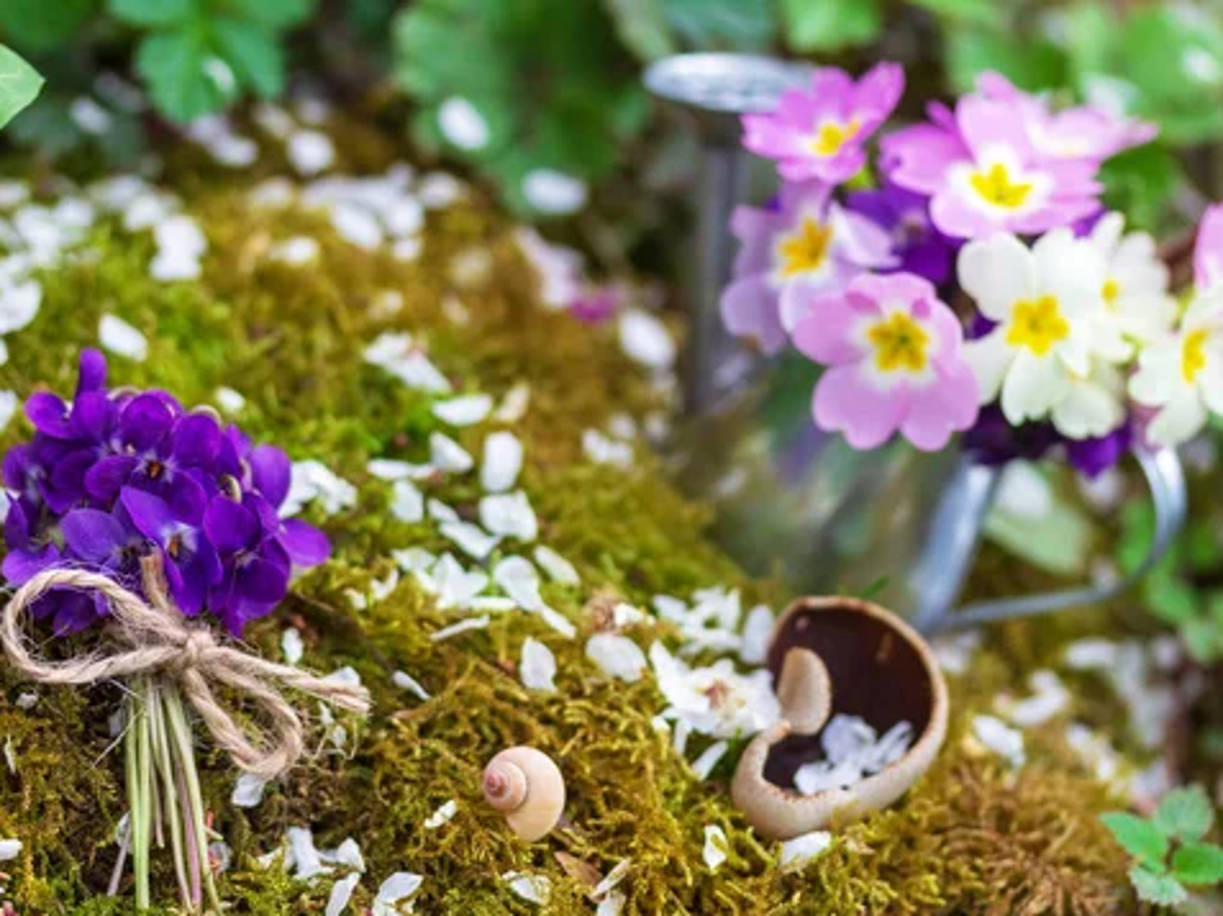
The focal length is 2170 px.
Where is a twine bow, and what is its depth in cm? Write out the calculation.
Pixel: (180, 660)
Edge pixels: (14, 596), (365, 712)
Span in the image = √((365 - 14)² + (712 - 596)²) = 370 px
Real span ≈ 5.6 cm
Depth = focal length × real span / span in the image = 2170 × 5.6 / 370 = 32.8 cm
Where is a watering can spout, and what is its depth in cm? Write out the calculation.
Pixel: (719, 196)
Edge pixels: (703, 411), (724, 55)
Span in the image = √((724 - 703)² + (411 - 55)²) = 357 px
Real span ≈ 7.0 cm
Depth = focal length × real span / span in the image = 2170 × 7.0 / 357 = 42.5 cm
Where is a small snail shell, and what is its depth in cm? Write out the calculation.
Pixel: (524, 791)
Edge pixels: (503, 750), (547, 832)
Span in the image = √((547 - 503)² + (832 - 750)²) = 93 px
Real span ≈ 1.4 cm
Depth = focal length × real span / span in the image = 2170 × 1.4 / 93 = 32.7 cm
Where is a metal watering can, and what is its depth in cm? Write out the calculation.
Pixel: (811, 465)
Edge pixels: (647, 70), (960, 624)
Span in the image = √((960 - 647)² + (624 - 70)²) = 636 px
Real span ≈ 12.0 cm
Depth = focal length × real span / span in the image = 2170 × 12.0 / 636 = 40.9 cm
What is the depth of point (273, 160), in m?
0.477
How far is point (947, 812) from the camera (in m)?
0.363
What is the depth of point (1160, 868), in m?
0.350
